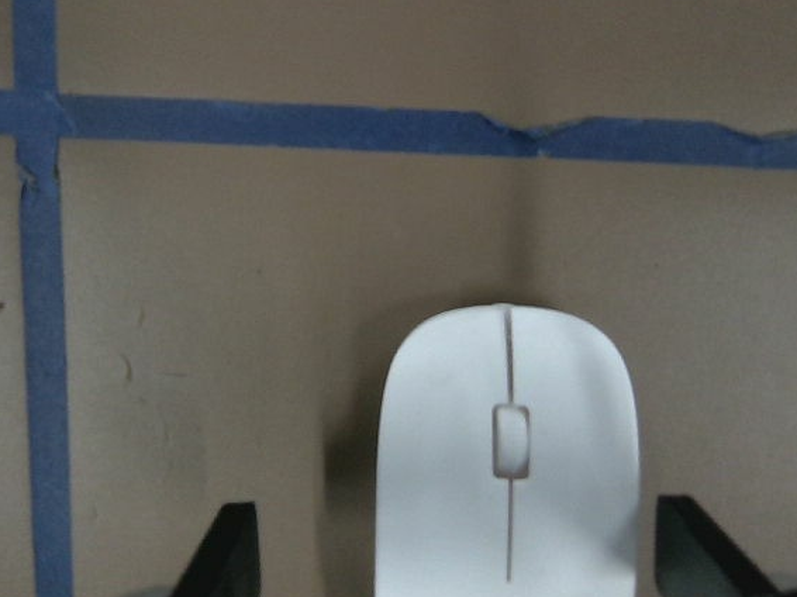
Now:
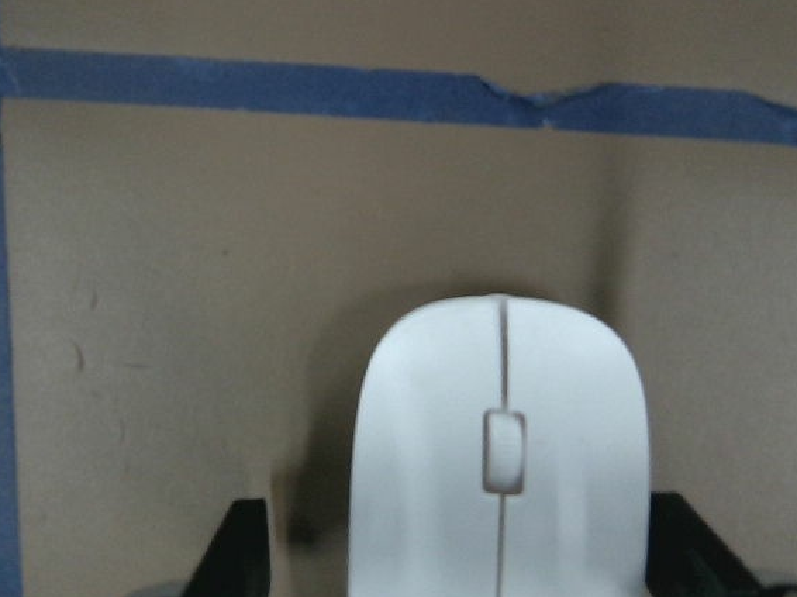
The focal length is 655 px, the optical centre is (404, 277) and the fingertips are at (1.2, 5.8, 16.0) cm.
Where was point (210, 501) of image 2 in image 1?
[246, 495]
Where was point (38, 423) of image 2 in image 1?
[90, 428]
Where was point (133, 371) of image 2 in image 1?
[176, 379]
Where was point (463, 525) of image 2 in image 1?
[477, 507]
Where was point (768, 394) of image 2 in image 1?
[742, 388]
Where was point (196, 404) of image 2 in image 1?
[233, 408]
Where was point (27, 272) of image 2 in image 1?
[81, 292]
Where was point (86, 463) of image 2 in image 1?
[134, 464]
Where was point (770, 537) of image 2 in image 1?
[751, 517]
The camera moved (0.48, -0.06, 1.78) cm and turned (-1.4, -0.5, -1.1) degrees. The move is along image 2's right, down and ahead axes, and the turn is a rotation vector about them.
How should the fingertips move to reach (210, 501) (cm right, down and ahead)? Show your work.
Match in image 1: (246, 495)
Lens distortion: small
Without the rotation = (246, 495) rotated by (1.4, 0.5, 1.1) degrees = (249, 474)
Shift in x = 249 - 210 = 39 px
Pixels from centre = 249 - 404 = -155 px
Depth = (focal length * move right - pixels from centre * move ahead) / shift = (655 * 0.48 - (-155) * 1.78) / 39 = (314.4 - (-275.9)) / 39 = 590.3 / 39 = 15.1 cm
Right of the camera = (x - centre x) * depth / focal length = (210 - 404) * 15.1 / 655 = -4.5 cm
Down from the camera = (y - centre y) * depth / focal length = (501 - 277) * 15.1 / 655 = 5.2 cm
Offset = (right, down, depth) - fingertips = (-4.5, 5.2, 15.1) - (1.2, 5.8, 16.0) = (-5.7, -0.6, -0.9) cm
Is that point where the fingertips would close? no
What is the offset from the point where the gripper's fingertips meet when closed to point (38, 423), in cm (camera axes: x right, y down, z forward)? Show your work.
Match in image 1: (90, 428)
Lens distortion: small
Without the rotation = (90, 428) rotated by (1.4, 0.5, 1.1) degrees = (96, 405)
Shift in x = 96 - 38 = 58 px
Pixels from centre = 96 - 404 = -308 px
Depth = (focal length * move right - pixels from centre * move ahead) / shift = (655 * 0.48 - (-308) * 1.78) / 58 = (314.4 - (-548.24)) / 58 = 862.64 / 58 = 14.9 cm
Right of the camera = (x - centre x) * depth / focal length = (38 - 404) * 14.9 / 655 = -8.3 cm
Down from the camera = (y - centre y) * depth / focal length = (423 - 277) * 14.9 / 655 = 3.3 cm
Offset = (right, down, depth) - fingertips = (-8.3, 3.3, 14.9) - (1.2, 5.8, 16.0) = (-9.5, -2.5, -1.1) cm
Is that point where the fingertips would close? no
